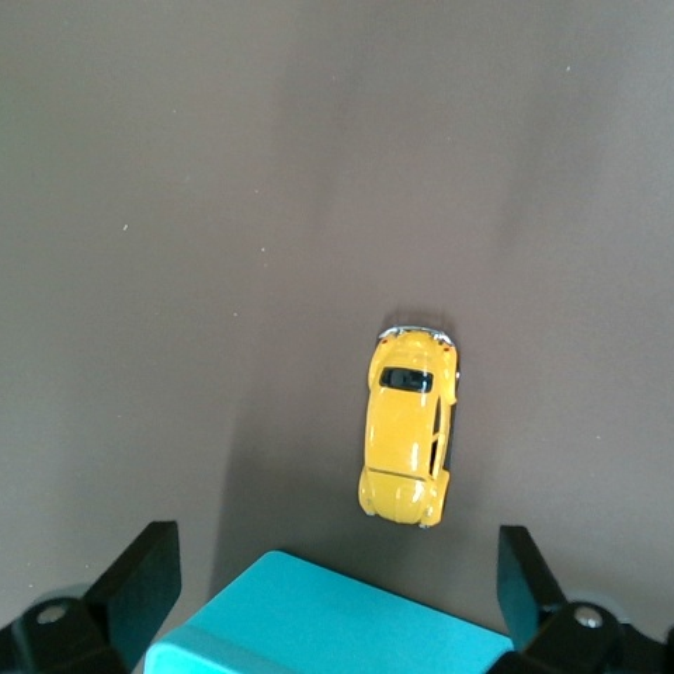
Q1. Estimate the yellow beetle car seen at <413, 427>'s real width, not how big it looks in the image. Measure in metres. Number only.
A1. 0.045

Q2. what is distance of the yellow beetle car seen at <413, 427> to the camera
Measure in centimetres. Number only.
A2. 26.7

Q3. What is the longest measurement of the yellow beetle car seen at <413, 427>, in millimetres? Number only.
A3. 104

